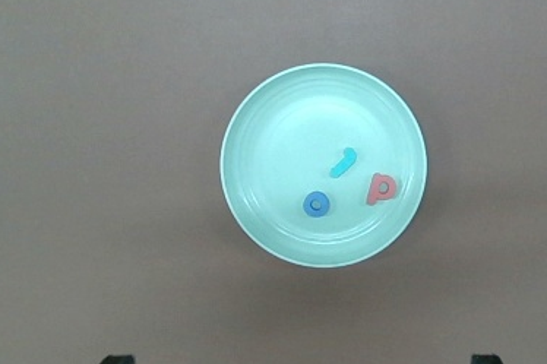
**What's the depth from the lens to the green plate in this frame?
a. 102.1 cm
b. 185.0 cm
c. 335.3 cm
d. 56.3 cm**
d

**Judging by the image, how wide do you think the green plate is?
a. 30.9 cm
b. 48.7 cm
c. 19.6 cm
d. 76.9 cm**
c

